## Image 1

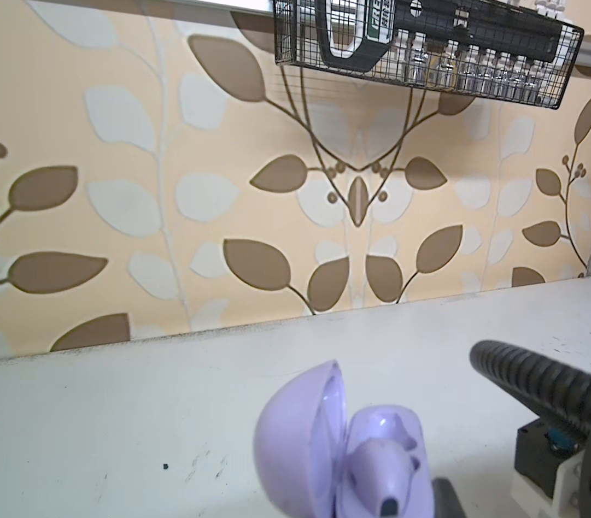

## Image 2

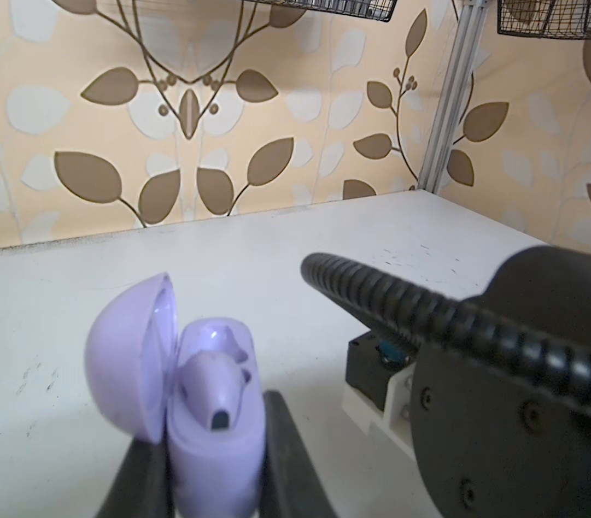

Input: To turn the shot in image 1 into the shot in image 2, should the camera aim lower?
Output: yes
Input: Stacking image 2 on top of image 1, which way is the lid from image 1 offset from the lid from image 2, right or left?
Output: right
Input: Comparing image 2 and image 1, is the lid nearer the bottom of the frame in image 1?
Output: yes
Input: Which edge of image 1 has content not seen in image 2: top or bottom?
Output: top
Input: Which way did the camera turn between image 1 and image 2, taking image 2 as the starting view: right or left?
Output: left
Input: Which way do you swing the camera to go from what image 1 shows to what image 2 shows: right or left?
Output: right
